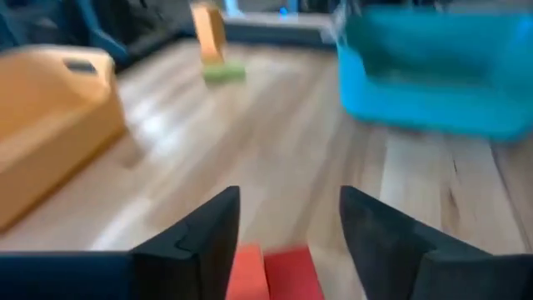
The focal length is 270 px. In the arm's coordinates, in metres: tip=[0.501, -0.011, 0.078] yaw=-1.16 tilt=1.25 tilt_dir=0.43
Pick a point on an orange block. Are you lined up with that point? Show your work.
Orange block: pixel (248, 287)
Going straight down, the gripper lands at: (294, 284)
Offset right in the picture ≈ -0.025 m
Offset up in the picture ≈ -0.007 m
Picture right, in the arm's axes = (cos(yaw), sin(yaw)) = (cos(-1.16), sin(-1.16)) = (0.399, -0.917)
Picture up, in the arm's axes = (-sin(yaw), cos(yaw)) = (0.917, 0.399)
Move = offset right × picture right + offset up × picture up = -0.025 × (0.399, -0.917) + (-0.007) × (0.917, 0.399) = (-0.016, 0.020) m
Target = tip + move = (0.501, -0.011) + (-0.016, 0.020) = (0.485, 0.009) m
Distance to move = √((-0.016)² + 0.020²) = 0.026 m
Lined up (within 0.02 m)? 0.026 ≥ 0.02, so no
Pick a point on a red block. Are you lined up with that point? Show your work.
Red block: pixel (289, 267)
Going straight down, the gripper lands at: (294, 284)
Offset right in the picture ≈ -0.003 m
Offset up in the picture ≈ 0.011 m
Picture right, in the arm's axes = (cos(yaw), sin(yaw)) = (cos(-1.16), sin(-1.16)) = (0.399, -0.917)
Picture up, in the arm's axes = (-sin(yaw), cos(yaw)) = (0.917, 0.399)
Move = offset right × picture right + offset up × picture up = -0.003 × (0.399, -0.917) + 0.011 × (0.917, 0.399) = (0.009, 0.007) m
Target = tip + move = (0.501, -0.011) + (0.009, 0.007) = (0.510, -0.004) m
Distance to move = √(0.009² + 0.007²) = 0.011 m
Lined up (within 0.02 m)? 0.011 < 0.02, so yes
